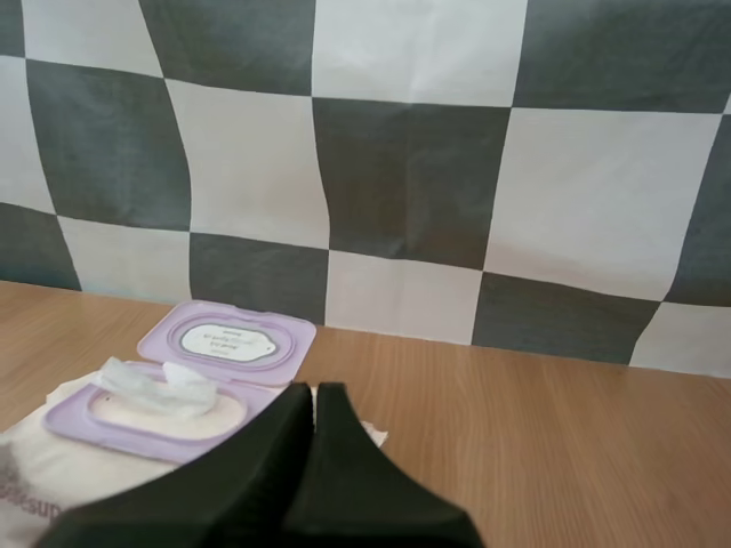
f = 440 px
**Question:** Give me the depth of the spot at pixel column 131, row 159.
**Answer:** about 44.9 centimetres

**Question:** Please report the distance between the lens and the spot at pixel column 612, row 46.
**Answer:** about 31.3 centimetres

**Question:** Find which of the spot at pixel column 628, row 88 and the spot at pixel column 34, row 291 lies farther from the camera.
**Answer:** the spot at pixel column 34, row 291

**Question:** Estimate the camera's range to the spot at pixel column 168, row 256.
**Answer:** about 48.9 centimetres

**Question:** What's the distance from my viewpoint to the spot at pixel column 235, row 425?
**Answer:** about 22.9 centimetres

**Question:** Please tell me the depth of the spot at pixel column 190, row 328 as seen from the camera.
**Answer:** about 31.2 centimetres

